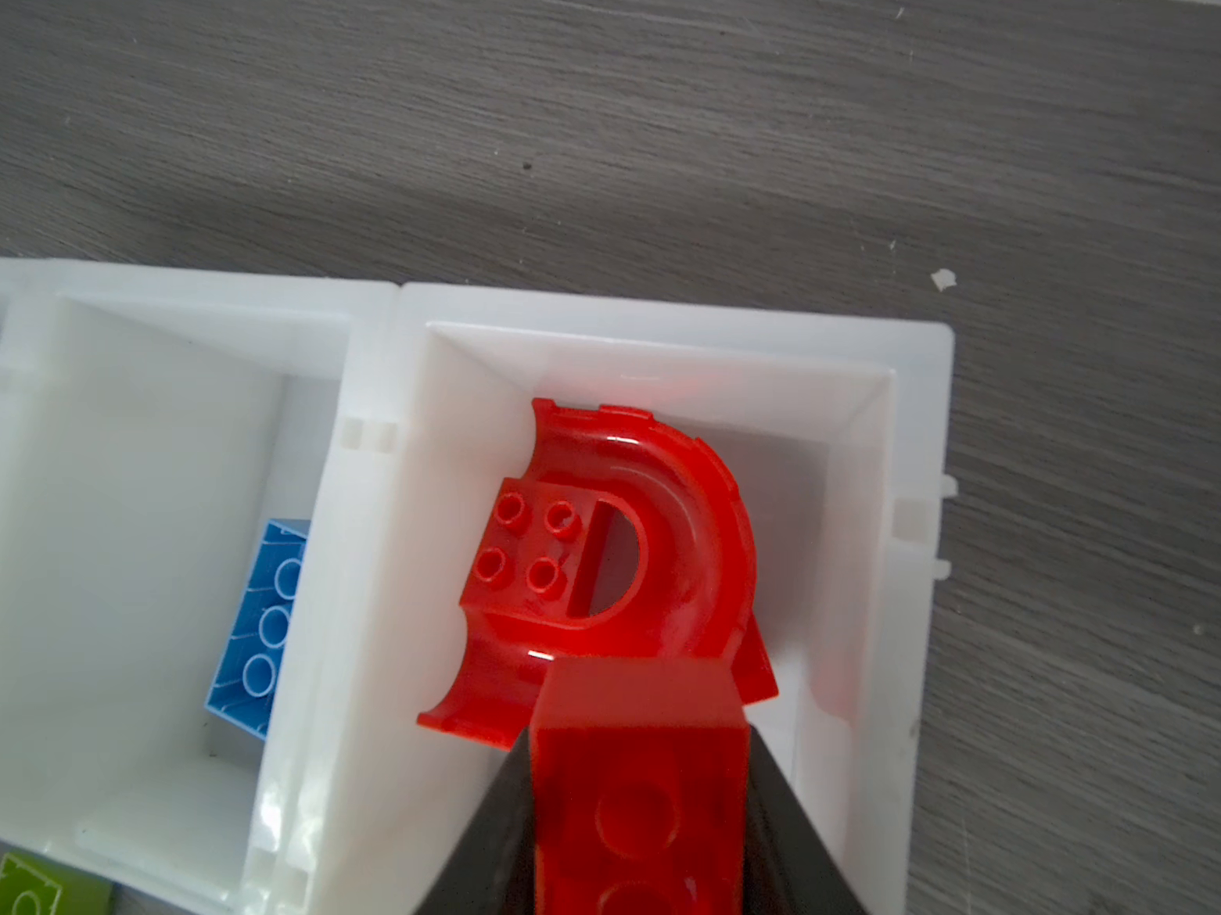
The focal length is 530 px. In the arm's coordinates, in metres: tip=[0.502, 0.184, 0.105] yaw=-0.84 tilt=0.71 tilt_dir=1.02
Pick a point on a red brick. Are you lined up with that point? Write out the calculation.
Red brick: pixel (642, 796)
Going straight down, the gripper lands at: (635, 749)
Error right in the image ≈ 0.006 m
Error up in the image ≈ 0.000 m
Image right, in the arm's axes = (cos(yaw), sin(yaw)) = (cos(-0.84), sin(-0.84)) = (0.667, -0.745)
Image up, in the arm's axes = (-sin(yaw), cos(yaw)) = (0.745, 0.667)
Move = error right · image right + error up · image up = 0.006 · (0.667, -0.745) + 0.000 · (0.745, 0.667) = (0.004, -0.004) m
Goal = tip + move = (0.502, 0.184) + (0.004, -0.004) = (0.506, 0.180) m
Length of the move = √(0.004² + (-0.004)²) = 0.006 m
Lined up (within 0.02 m)? 0.006 < 0.02, so yes
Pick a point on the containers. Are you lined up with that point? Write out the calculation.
Containers: pixel (654, 310)
Going straight down, the gripper lands at: (635, 749)
Error right in the image ≈ 0.003 m
Error up in the image ≈ 0.079 m
Image right, in the arm's axes = (cos(yaw), sin(yaw)) = (cos(-0.84), sin(-0.84)) = (0.667, -0.745)
Image up, in the arm's axes = (-sin(yaw), cos(yaw)) = (0.745, 0.667)
Move = error right · image right + error up · image up = 0.003 · (0.667, -0.745) + 0.079 · (0.745, 0.667) = (0.061, 0.050) m
Goal = tip + move = (0.502, 0.184) + (0.061, 0.050) = (0.563, 0.234) m
Length of the move = √(0.061² + 0.050²) = 0.079 m
Lined up (within 0.02 m)? 0.079 ≥ 0.02, so no
